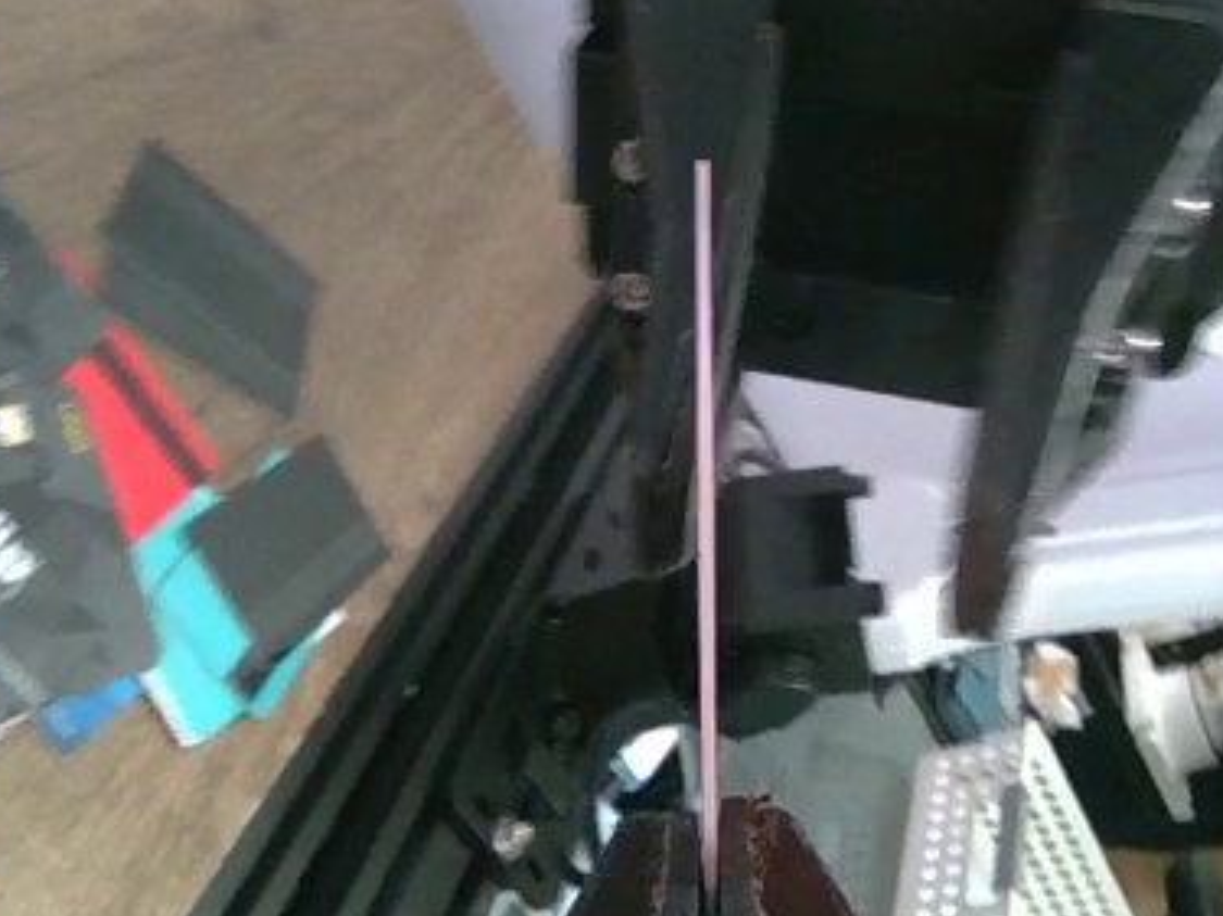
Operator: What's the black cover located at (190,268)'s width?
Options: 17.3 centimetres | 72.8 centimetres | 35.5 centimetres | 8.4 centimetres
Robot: 8.4 centimetres
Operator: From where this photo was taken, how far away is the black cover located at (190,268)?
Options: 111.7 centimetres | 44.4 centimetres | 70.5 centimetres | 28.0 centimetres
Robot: 44.4 centimetres
